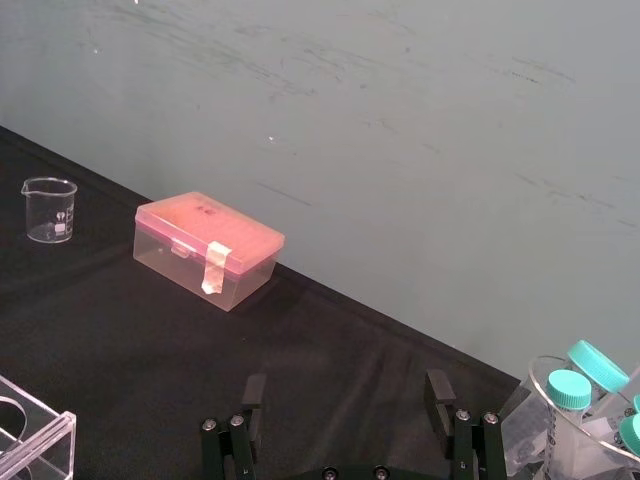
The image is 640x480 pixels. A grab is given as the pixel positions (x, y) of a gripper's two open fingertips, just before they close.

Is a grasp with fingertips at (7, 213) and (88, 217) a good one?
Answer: Yes

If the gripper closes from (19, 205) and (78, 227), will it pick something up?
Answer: Yes

